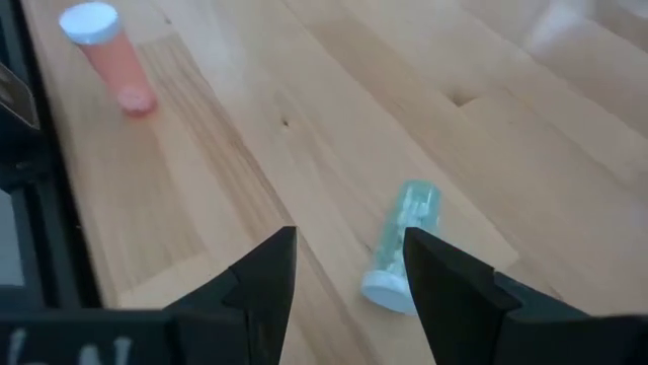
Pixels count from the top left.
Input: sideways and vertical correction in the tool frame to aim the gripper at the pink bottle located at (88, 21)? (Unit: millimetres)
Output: Left 131mm / up 74mm
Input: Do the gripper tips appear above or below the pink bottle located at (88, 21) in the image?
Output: Below
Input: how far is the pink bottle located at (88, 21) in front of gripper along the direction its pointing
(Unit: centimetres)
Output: About 8.6cm
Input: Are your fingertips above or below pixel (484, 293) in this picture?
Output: Above
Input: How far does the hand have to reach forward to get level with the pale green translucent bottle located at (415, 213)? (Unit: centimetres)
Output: About 5.2cm
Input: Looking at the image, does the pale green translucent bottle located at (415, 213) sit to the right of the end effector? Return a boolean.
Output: True
